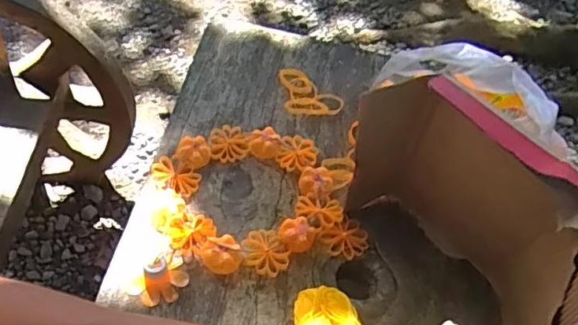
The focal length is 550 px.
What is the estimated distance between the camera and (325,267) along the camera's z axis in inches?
29.27

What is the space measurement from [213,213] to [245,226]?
49 millimetres

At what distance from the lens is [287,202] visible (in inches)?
31.09

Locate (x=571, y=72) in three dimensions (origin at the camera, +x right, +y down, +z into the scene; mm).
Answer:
(1056, -327, 2249)

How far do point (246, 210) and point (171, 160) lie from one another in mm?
129

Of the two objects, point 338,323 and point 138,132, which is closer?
point 338,323

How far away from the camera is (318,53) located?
1.001 m

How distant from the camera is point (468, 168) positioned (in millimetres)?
689

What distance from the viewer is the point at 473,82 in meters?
0.879

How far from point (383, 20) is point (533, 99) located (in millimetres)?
1656

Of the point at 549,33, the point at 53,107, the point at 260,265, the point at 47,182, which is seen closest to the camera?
the point at 260,265

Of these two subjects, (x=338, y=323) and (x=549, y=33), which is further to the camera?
(x=549, y=33)

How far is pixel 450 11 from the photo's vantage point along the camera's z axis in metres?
2.495

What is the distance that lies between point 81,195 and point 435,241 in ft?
3.679

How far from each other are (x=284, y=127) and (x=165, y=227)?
27.5 cm

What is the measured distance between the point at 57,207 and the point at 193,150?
90.1cm

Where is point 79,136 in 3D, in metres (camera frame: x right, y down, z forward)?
(-0.570, -0.069, 1.459)

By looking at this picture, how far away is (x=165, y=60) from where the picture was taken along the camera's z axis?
6.627 feet

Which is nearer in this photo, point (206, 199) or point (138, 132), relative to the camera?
point (206, 199)

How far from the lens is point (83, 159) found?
1.578 metres

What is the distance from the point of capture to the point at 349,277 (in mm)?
739

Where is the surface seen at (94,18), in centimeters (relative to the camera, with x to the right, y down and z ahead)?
(-80.6, -58.8, 227.9)

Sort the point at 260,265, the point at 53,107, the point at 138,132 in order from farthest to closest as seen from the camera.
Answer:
the point at 138,132 → the point at 53,107 → the point at 260,265
